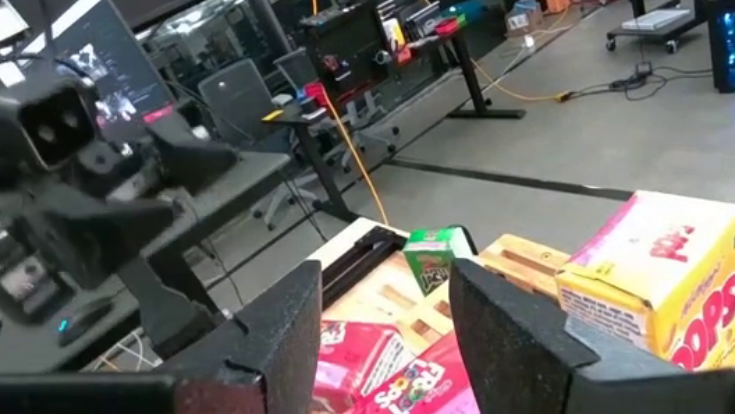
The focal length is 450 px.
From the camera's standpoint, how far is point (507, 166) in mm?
2707

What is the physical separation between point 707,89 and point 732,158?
0.763m

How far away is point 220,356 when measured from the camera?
0.060 m

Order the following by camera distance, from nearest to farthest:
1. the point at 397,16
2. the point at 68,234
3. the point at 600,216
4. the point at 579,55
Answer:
the point at 68,234
the point at 600,216
the point at 397,16
the point at 579,55

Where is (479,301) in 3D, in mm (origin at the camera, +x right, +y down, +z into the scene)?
(21, 18, 87)

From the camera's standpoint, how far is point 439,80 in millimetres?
4678

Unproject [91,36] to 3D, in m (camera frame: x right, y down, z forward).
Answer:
(-0.662, -0.406, 1.032)

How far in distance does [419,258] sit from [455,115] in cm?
332.0

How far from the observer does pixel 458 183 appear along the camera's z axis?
2762 millimetres

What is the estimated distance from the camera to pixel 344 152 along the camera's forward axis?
11.993 feet

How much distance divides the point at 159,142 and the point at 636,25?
12.929 feet

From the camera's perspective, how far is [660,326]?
0.175 m

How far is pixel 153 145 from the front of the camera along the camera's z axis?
30.7 cm

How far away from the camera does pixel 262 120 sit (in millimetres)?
3240

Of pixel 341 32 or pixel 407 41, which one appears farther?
pixel 407 41

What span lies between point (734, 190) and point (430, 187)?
4.891ft

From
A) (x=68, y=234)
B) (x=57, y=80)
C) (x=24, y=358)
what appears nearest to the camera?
(x=68, y=234)

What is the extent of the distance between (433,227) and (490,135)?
3.432ft

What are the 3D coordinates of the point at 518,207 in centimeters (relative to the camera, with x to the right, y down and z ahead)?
(76.1, -0.1, 231.2)

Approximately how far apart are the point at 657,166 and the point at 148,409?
8.237 ft

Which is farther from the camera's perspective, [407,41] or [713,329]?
[407,41]

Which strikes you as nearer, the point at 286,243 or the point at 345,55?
the point at 345,55

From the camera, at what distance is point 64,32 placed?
3.511 feet
